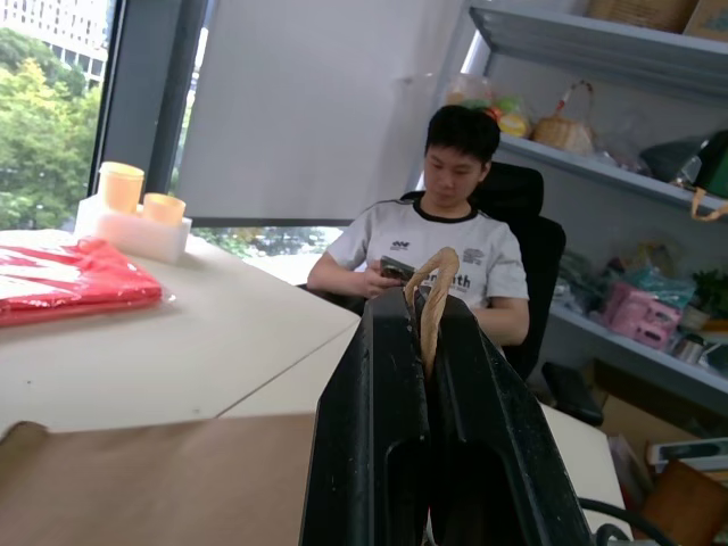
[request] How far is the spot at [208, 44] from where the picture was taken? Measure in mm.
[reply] It's about 980 millimeters away.
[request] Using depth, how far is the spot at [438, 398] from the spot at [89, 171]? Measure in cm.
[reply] Approximately 125.5 centimeters.
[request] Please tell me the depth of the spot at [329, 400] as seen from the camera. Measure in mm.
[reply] Roughly 65 millimeters.
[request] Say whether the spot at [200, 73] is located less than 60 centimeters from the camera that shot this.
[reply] No.
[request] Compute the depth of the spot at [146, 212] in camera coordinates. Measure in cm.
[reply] I'd say 66.2 centimeters.
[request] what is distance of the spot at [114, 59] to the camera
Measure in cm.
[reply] It's 100.2 centimeters away.
